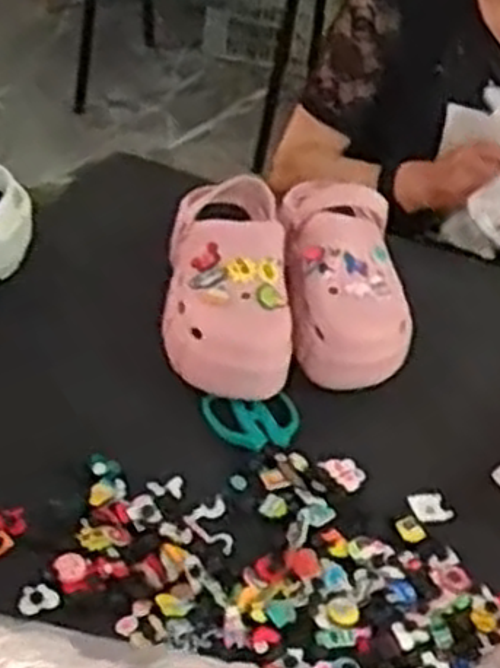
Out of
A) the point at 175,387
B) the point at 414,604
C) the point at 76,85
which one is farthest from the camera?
the point at 76,85

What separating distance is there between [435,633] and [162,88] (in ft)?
7.323

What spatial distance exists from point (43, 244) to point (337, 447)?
36.3 cm

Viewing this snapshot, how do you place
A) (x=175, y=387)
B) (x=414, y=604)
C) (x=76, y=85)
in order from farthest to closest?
(x=76, y=85) > (x=175, y=387) > (x=414, y=604)

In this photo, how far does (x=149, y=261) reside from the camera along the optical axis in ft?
3.294

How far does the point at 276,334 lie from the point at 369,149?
45.1 centimetres

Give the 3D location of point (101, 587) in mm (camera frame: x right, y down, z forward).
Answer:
(-115, 196, 788)

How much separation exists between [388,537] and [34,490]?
1.010ft

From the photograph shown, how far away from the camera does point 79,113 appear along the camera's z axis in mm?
2442

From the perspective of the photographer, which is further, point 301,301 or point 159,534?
point 301,301

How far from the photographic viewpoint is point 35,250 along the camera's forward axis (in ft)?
3.385

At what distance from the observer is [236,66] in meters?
2.728

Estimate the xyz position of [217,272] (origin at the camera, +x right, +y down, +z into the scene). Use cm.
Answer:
(-2.9, -5.5, 95.0)

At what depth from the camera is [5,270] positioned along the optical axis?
0.987m

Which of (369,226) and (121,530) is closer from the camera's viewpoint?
(121,530)

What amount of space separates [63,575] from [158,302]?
30.0 centimetres

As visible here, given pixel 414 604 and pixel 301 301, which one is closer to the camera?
pixel 414 604

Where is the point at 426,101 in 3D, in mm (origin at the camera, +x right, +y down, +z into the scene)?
(206, -270, 1260)

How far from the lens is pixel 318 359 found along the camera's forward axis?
96.5 cm

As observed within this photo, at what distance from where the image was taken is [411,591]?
81.9 centimetres

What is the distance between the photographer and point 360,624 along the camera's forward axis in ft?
2.592

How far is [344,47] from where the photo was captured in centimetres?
124.4

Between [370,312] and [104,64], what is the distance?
79.38 inches
